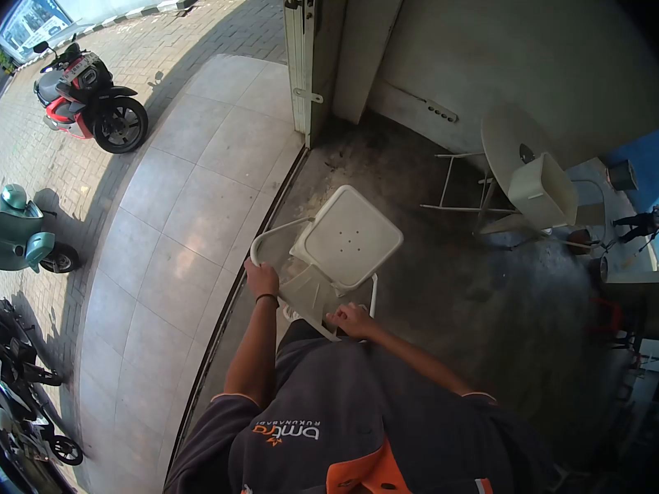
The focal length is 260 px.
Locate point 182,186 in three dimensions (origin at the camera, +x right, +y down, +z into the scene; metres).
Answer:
(-0.949, -0.397, 1.421)

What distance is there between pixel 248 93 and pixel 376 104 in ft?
2.936

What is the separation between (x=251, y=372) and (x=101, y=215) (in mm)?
2050

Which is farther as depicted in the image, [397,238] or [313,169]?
[313,169]

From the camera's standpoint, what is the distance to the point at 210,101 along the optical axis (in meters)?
1.499

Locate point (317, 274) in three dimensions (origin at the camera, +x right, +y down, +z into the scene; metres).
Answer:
(-0.045, 0.106, 0.990)

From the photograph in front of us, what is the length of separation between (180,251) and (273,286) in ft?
3.759

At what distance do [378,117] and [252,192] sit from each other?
3.156 ft

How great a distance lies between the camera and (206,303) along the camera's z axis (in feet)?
4.535

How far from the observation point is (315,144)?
4.847 ft

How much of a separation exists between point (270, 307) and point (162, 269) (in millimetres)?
1275

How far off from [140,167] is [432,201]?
80.90 inches

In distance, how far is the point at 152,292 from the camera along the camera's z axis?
1.345 meters

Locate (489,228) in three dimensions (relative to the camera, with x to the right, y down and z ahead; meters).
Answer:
(1.036, -0.122, 1.407)

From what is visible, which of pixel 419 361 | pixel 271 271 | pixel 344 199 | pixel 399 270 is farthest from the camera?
pixel 399 270

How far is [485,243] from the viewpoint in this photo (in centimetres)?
153.2

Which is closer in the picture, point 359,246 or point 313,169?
point 359,246

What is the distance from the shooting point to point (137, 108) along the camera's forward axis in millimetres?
1282

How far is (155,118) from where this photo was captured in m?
1.502

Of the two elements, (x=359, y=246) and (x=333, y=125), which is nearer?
(x=359, y=246)

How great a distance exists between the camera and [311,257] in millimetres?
1015

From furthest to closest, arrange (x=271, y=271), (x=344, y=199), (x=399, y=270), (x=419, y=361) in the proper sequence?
(x=399, y=270)
(x=344, y=199)
(x=271, y=271)
(x=419, y=361)

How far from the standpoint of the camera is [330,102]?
1.346 m
